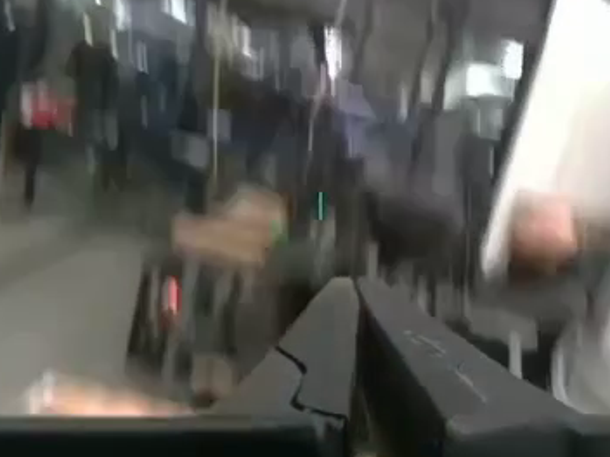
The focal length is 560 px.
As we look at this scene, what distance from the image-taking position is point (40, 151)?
4747mm

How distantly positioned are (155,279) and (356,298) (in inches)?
105.38

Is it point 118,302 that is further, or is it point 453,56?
point 453,56

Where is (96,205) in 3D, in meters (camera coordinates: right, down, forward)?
(-1.796, -0.205, 4.839)

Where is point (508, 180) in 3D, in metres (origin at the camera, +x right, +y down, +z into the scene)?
(1.670, -0.393, 4.570)

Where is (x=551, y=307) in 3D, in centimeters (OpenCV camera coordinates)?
(94.0, 29.9, 213.5)

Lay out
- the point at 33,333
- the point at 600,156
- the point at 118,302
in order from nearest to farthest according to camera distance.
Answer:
the point at 33,333 → the point at 118,302 → the point at 600,156

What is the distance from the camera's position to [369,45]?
178.38 inches

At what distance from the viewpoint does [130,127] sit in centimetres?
469.3

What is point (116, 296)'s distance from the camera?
3559mm

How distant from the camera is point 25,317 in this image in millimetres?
3000

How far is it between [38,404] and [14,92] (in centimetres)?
451.1

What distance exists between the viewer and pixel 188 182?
15.722 ft

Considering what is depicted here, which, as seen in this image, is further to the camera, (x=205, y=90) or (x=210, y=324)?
(x=205, y=90)

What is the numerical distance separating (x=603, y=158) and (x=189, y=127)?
3342 millimetres

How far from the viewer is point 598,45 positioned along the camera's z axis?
424.0cm

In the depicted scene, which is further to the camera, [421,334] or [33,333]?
[33,333]

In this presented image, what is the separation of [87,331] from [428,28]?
3408 mm

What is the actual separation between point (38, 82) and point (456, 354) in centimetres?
519.5

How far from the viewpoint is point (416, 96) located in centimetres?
460.0

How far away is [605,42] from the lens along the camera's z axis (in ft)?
13.85

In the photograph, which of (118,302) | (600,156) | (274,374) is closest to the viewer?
(274,374)

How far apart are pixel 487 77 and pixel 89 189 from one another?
3482 mm
